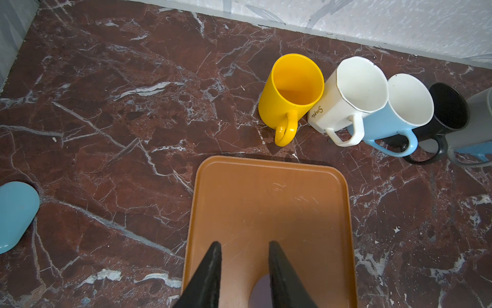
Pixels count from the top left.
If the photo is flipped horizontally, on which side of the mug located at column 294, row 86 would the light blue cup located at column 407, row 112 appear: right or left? left
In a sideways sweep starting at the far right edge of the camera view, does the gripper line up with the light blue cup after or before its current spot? before
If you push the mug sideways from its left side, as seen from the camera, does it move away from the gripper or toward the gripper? away from the gripper
